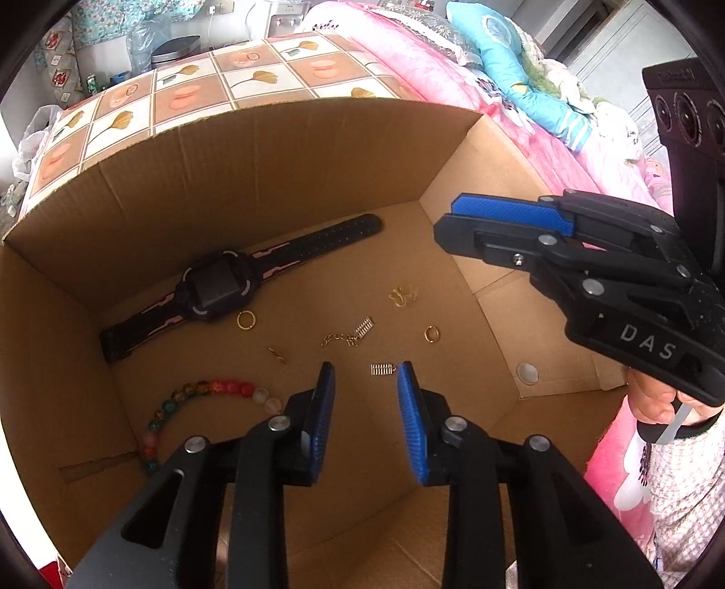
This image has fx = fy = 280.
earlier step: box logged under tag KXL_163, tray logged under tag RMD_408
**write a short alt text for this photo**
two black grippers with blue pads over an open cardboard box of small jewelry and a watch.

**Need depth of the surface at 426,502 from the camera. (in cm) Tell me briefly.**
Somewhere near 14.1 cm.

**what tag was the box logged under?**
KXL_163

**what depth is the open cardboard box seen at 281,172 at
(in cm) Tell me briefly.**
Somewhere near 13.2 cm.

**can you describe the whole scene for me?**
an open cardboard box holds a black watch, a colorful beaded bracelet and a few small metal bits like rings and springs. black gripper jaws with blue pads reach in from the bottom, and a hand holds another black gripper marked das on the right. behind the box there's a tiled-pattern surface and some pink bedding with a blue pillow or cushion on it.

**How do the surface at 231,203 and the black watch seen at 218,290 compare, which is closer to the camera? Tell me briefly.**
The surface at 231,203, I think.

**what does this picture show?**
it shows a cardboard box with a dark watch, a beaded bracelet and little metal pieces inside, with grippers held over it.

